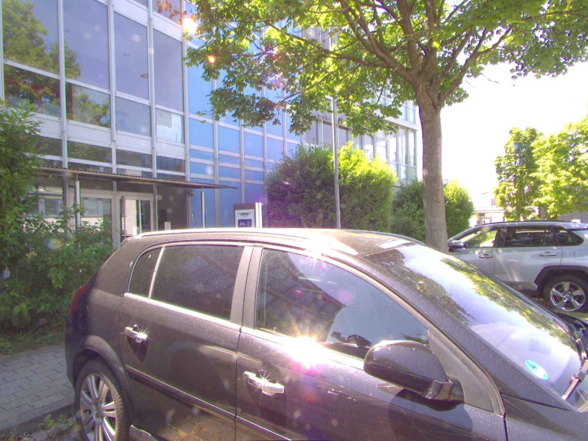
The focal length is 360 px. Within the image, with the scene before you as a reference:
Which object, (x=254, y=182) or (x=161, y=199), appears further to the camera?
(x=254, y=182)

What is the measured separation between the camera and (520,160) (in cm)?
2507

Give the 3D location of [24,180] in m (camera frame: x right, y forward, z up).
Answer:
(-3.39, 4.51, 0.48)

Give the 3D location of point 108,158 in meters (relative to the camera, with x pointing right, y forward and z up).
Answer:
(-5.60, 10.85, 1.81)

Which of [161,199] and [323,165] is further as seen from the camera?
[161,199]

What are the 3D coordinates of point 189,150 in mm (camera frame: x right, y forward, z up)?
(-3348, 11528, 2164)

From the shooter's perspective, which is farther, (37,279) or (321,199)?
(321,199)

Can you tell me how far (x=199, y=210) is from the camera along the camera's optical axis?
11885 millimetres

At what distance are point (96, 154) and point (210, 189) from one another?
11.5 feet

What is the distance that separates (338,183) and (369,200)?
69.2 inches

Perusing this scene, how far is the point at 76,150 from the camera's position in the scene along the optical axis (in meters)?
9.73

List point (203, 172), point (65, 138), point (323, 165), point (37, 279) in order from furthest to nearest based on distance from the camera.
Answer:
point (203, 172)
point (323, 165)
point (65, 138)
point (37, 279)

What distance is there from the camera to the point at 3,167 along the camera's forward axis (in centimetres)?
477

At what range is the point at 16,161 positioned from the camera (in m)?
4.91

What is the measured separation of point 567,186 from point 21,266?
90.0 ft

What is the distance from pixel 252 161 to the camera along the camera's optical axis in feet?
45.3

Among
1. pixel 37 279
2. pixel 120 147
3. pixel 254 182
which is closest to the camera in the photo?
pixel 37 279

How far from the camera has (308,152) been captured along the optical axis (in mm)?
11670

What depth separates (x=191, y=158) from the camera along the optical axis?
460 inches

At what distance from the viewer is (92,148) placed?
9.67 m

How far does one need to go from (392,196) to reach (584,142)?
1492 centimetres

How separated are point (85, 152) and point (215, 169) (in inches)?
155

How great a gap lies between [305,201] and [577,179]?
17.4 meters
